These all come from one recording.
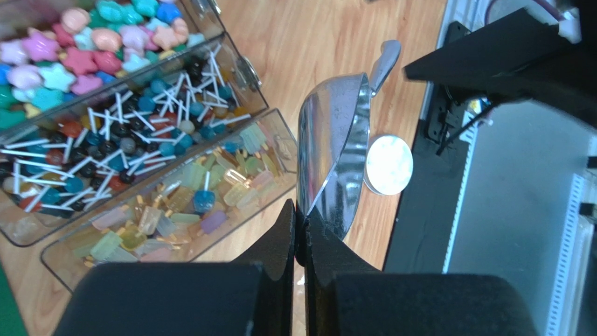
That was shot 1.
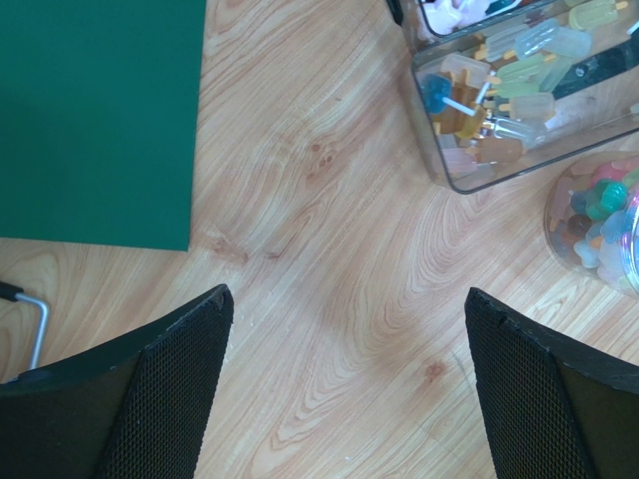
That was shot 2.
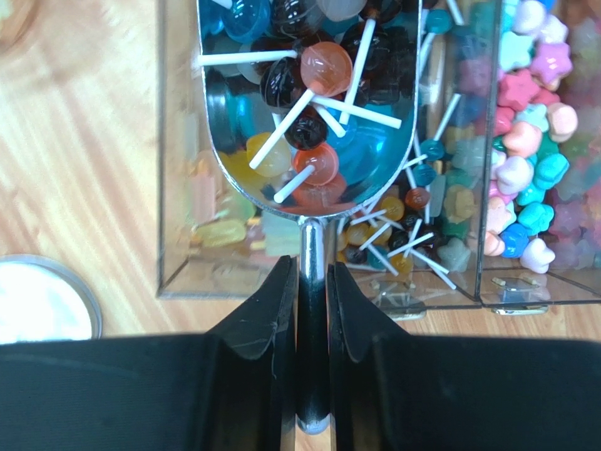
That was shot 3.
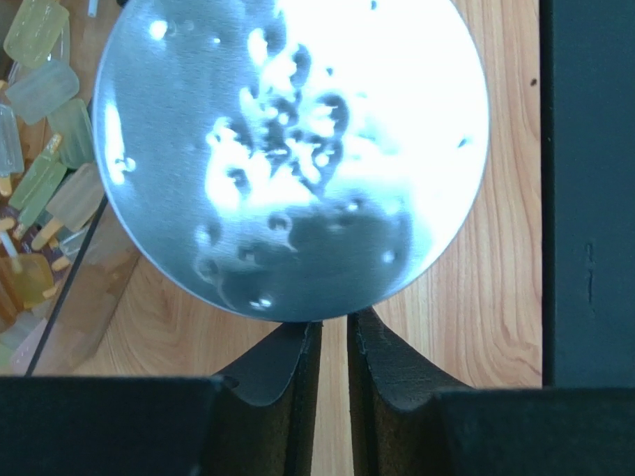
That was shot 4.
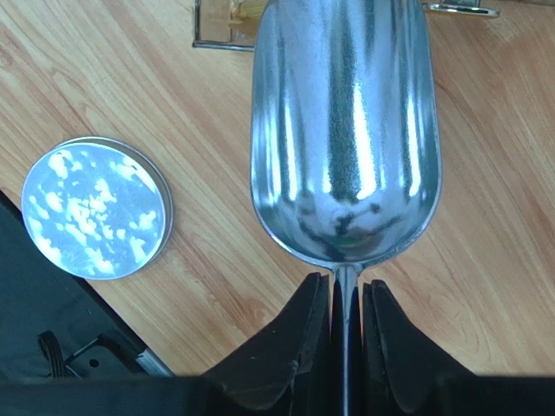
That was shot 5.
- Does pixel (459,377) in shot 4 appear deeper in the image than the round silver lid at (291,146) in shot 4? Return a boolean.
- True
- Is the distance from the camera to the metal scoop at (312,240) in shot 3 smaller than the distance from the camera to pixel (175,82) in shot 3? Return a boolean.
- True
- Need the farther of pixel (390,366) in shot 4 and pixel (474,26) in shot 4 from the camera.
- It's pixel (474,26) in shot 4.
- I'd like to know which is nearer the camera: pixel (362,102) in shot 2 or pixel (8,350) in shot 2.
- Pixel (362,102) in shot 2 is nearer the lens.
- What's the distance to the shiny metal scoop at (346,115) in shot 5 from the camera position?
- 109 mm or so.
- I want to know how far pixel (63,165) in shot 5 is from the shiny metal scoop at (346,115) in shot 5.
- I'd say 254 mm.
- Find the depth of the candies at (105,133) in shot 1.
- It's about 275 mm away.
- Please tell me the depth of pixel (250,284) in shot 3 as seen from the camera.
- Roughly 207 mm.
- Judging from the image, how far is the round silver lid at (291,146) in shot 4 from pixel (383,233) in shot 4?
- Best guess: 29 mm.
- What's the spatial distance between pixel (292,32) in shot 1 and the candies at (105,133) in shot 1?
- It's about 239 mm.
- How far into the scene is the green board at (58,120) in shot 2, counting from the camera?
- Roughly 275 mm.
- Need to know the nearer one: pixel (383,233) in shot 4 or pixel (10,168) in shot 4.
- Pixel (383,233) in shot 4, I think.
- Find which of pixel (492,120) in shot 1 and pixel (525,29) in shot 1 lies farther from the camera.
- Pixel (492,120) in shot 1 is deeper.
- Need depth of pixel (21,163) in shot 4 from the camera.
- Depth: 184 mm.
